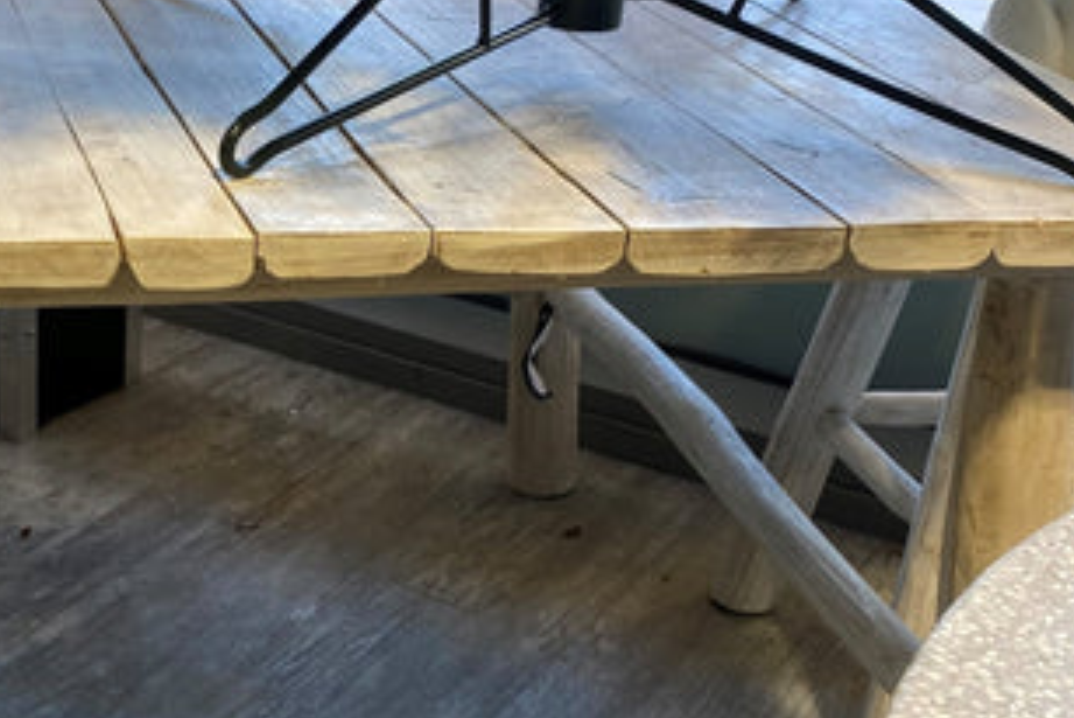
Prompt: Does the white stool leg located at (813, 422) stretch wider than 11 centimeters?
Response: no

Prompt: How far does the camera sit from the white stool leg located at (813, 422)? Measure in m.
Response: 2.508

